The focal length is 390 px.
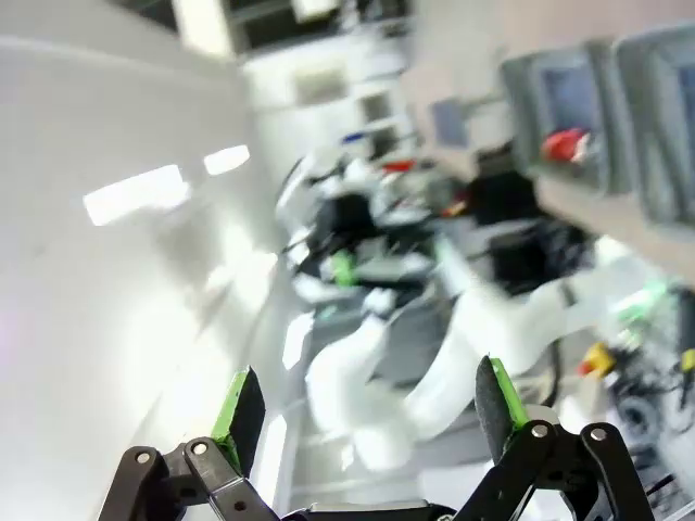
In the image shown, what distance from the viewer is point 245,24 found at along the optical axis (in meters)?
4.904

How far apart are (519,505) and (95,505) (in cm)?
189.8

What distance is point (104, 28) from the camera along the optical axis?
2093 millimetres

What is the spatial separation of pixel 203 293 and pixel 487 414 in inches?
118.42

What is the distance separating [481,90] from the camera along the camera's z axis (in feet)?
9.937

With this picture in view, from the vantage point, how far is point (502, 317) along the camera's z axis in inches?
27.33

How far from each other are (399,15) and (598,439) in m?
5.298

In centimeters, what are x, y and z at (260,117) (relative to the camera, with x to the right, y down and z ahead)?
(-128.8, -224.7, 550.6)

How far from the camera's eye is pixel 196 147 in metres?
3.391

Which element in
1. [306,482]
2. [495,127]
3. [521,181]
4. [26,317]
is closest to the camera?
[26,317]

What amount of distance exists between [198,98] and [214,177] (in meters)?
0.904

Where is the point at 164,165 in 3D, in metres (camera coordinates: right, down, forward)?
(-1.393, -0.794, 2.747)

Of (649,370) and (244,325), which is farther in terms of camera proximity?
(244,325)

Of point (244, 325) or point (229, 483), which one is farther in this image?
point (244, 325)

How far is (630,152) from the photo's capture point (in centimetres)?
35.0

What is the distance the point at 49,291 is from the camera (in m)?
1.415

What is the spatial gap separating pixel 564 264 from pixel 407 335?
8.129 feet

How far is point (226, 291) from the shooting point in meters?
3.304

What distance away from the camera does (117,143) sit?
85.88 inches

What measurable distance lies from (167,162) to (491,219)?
7.918ft

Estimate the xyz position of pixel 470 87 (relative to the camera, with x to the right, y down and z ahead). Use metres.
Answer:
(1.131, -1.667, 3.258)

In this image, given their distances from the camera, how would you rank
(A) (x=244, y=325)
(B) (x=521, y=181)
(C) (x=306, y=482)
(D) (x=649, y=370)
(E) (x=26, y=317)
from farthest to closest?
(A) (x=244, y=325) → (C) (x=306, y=482) → (B) (x=521, y=181) → (E) (x=26, y=317) → (D) (x=649, y=370)
